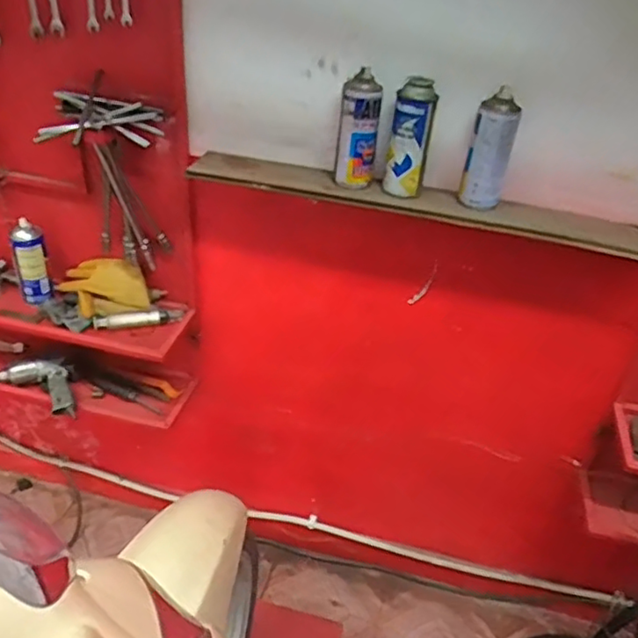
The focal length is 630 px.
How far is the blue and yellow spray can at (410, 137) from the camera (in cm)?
99.6
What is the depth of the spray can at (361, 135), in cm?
101.1
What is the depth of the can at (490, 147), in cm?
99.1
